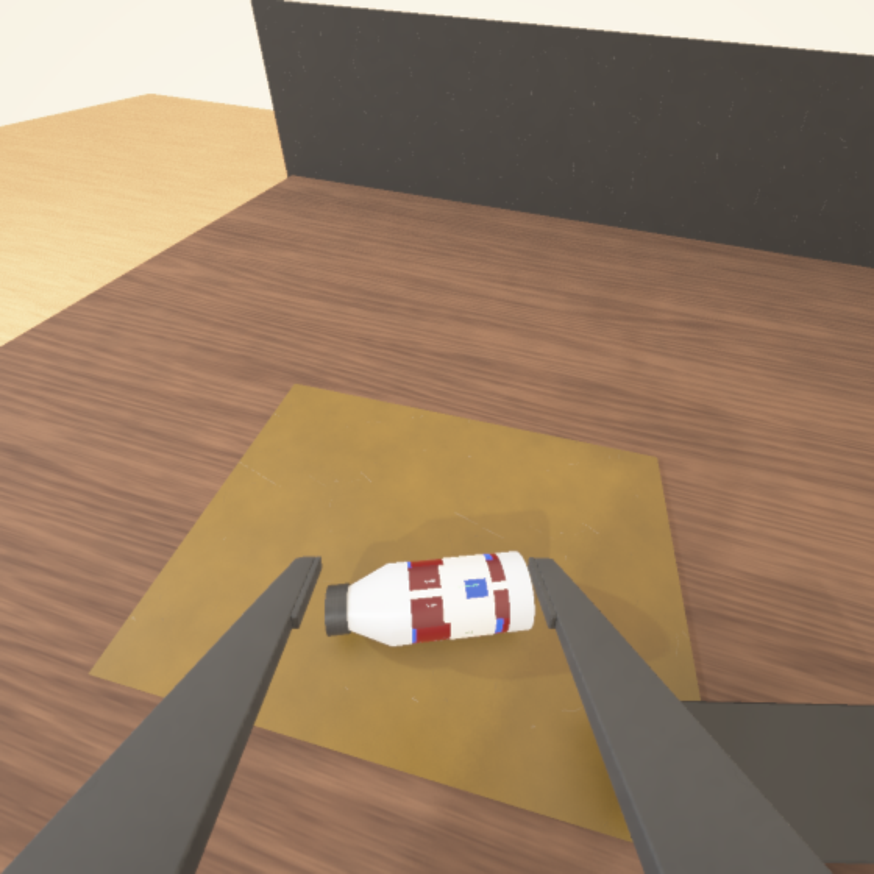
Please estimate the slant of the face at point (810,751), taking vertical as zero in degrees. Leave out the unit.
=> 90
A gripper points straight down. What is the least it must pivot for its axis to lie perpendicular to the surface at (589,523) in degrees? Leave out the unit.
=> 0
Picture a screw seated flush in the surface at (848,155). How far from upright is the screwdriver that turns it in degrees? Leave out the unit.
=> 90
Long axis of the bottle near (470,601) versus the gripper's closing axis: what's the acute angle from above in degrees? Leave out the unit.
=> 7
